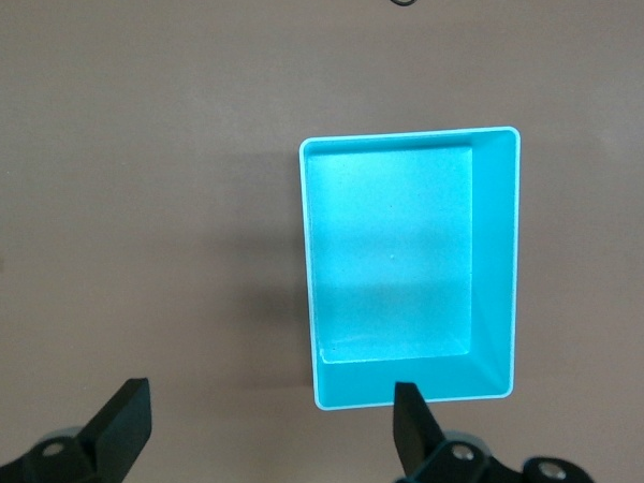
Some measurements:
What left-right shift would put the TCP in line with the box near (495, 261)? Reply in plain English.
Measured sideways from the fingers, the position of the box near (495, 261) is 25.2 cm to the right.
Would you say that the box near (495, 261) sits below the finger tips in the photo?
No.
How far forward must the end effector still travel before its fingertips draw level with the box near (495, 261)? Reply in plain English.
The along-axis distance from the fingertips to the box near (495, 261) works out to 34.7 cm.
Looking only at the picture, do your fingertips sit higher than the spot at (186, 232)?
No.
